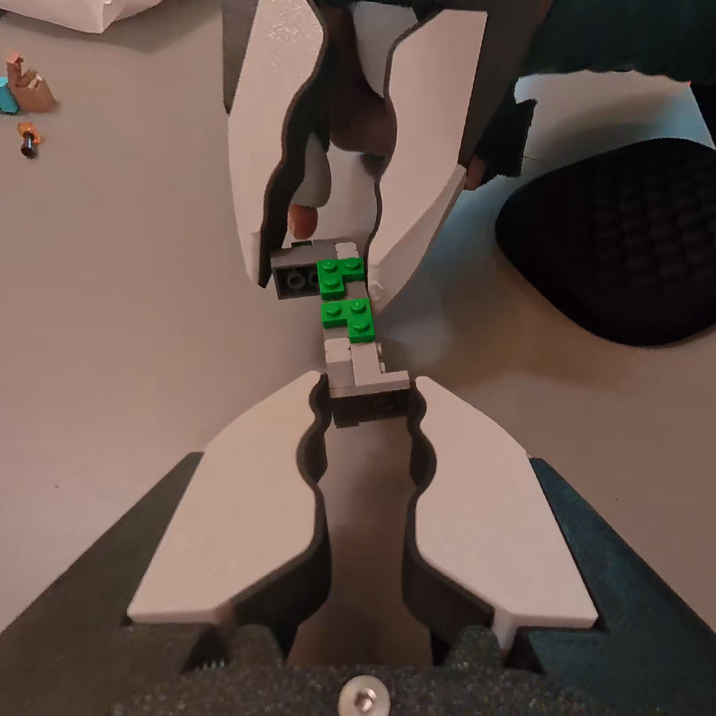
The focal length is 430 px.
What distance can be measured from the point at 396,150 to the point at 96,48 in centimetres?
35.3

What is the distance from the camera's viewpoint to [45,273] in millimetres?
226

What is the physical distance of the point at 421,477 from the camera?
0.320 ft

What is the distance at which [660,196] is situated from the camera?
258 mm

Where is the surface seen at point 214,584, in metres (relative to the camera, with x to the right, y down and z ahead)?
(-0.022, 0.035, 0.062)

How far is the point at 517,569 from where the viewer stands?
2.54 inches

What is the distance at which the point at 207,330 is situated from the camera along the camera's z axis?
208 mm

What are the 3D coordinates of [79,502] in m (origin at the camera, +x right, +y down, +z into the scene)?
(-0.103, 0.055, 0.156)

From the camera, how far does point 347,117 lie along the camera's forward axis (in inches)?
7.76

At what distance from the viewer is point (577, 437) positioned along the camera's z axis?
0.181 m

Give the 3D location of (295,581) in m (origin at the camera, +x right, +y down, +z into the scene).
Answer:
(-0.010, 0.036, 0.064)

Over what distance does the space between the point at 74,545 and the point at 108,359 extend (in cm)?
8.1

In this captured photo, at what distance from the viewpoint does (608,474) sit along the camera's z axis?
0.171 metres

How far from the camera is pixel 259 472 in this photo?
86mm

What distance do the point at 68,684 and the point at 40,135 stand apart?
34.5 cm
